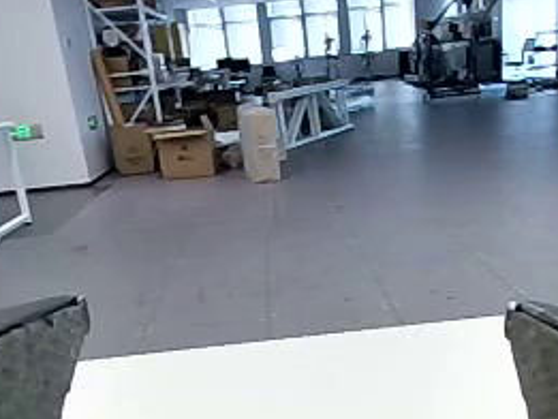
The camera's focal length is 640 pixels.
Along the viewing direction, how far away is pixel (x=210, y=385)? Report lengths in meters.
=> About 0.466 meters from the camera.
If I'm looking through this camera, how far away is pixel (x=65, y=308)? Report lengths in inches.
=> It's 3.6 inches away.
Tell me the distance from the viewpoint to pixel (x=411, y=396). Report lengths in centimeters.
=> About 42.1 centimeters from the camera.
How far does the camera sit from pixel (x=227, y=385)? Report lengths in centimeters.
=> Its depth is about 46.3 centimeters.
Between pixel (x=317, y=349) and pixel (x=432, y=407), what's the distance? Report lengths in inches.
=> My estimate is 4.8 inches.
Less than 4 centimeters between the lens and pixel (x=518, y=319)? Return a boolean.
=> false
